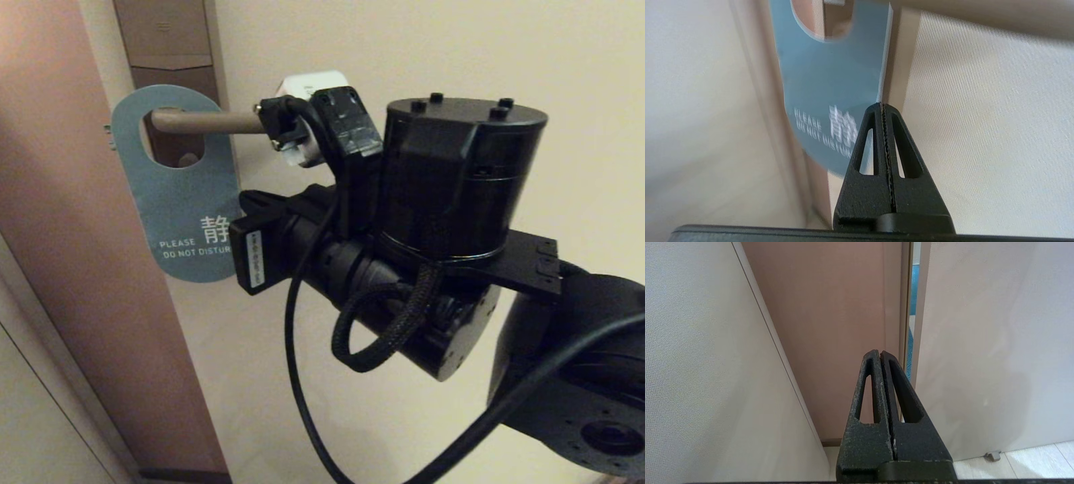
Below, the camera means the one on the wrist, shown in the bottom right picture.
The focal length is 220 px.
depth to point [786, 265] (centimeters)	48.2
farther from lens, point [935, 392] or point [815, 435]	point [815, 435]
point [815, 435]–the door stop @ [991, 455] distance (centimeters)	63.0
the door stop @ [991, 455] z distance from camera (centimeters)	77.6
depth of point [738, 384] (centimeters)	34.8
